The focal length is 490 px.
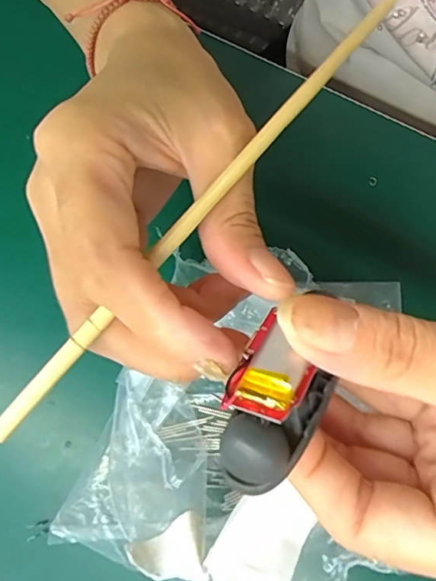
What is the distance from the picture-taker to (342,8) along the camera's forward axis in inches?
13.49

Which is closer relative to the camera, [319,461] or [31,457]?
[319,461]

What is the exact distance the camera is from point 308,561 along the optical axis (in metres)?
0.178

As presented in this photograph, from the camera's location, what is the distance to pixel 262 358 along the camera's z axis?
13.2 centimetres

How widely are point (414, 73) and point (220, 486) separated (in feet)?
0.971

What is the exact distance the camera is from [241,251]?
143 millimetres

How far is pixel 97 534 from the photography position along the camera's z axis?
8.86 inches

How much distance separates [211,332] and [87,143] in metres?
0.061

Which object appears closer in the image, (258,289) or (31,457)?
(258,289)

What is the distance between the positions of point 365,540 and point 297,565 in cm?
5.0

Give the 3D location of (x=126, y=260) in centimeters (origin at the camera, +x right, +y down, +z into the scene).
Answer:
(-2.2, -0.8, 12.8)

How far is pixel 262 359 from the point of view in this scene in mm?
132

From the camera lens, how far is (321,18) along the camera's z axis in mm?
360

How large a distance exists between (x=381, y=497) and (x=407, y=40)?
25.0cm

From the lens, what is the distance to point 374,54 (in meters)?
0.332

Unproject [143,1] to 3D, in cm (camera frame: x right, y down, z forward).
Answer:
(-3.0, -11.9, 19.5)

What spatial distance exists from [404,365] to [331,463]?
41 mm

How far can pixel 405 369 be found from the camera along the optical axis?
0.387 feet

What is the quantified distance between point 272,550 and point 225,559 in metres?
0.016

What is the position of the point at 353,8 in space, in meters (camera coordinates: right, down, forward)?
(0.102, -0.211, 0.336)
